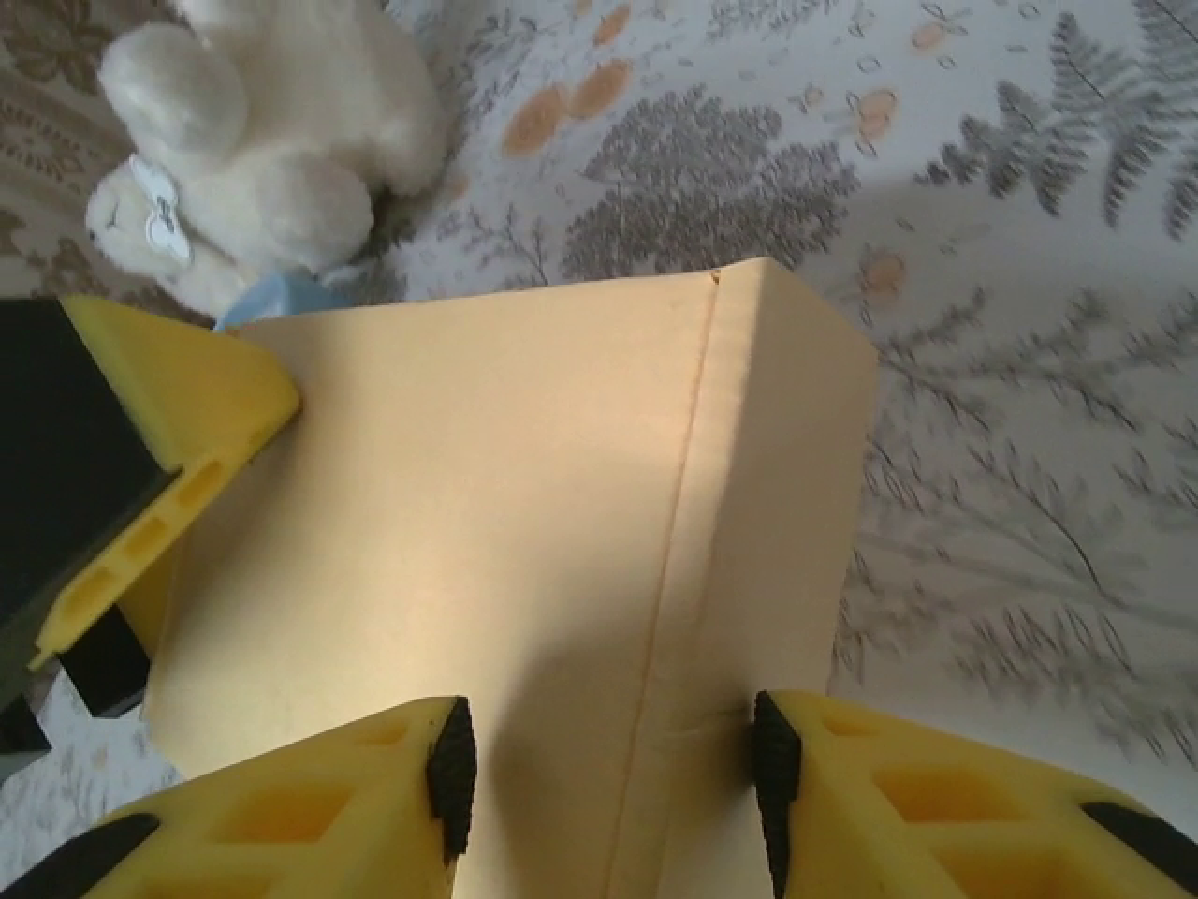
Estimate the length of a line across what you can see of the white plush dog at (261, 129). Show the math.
Actual span ≈ 14.2 cm
Endpoints: (172, 185), (411, 38)
Span in pixels = sqrt((411 - 172)^2 + (185 - 38)^2) = 281 px
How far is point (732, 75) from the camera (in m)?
0.26
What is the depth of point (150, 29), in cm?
29.8
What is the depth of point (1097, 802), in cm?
6.3
